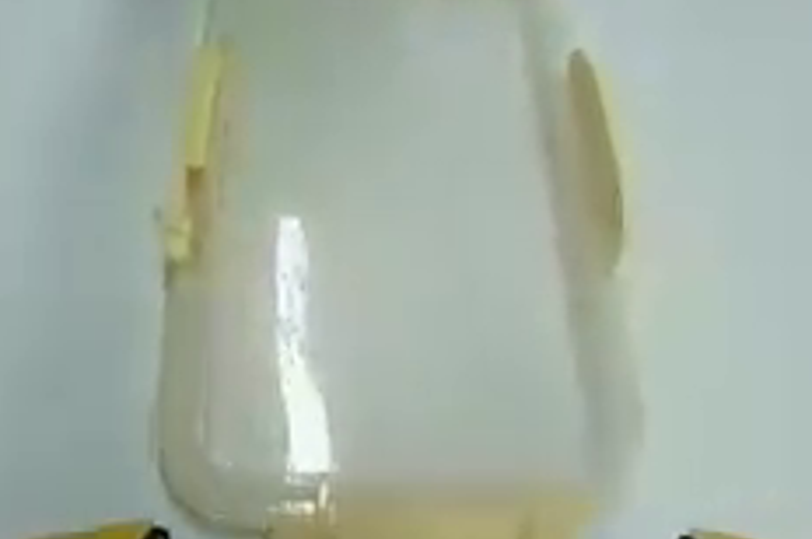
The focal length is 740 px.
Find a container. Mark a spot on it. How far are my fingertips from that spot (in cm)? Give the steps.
Where the fingertips would meet: at (468, 477), depth ≈ 12.8 cm
Container: at (386, 250), depth ≈ 18.5 cm
Ahead = object depth - fingertip depth = 18.5 - 12.8 = 5.7 cm
Right of the fingertips ≈ -1.6 cm
Down from the fingertips ≈ -3.7 cm
Total distance = √(ahead² + right² + down²) = √(5.7² + (-1.6)² + (-3.7)²) = 7.0 cm
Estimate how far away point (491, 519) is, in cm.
14.9
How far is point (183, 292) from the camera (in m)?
0.168
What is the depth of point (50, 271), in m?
0.164
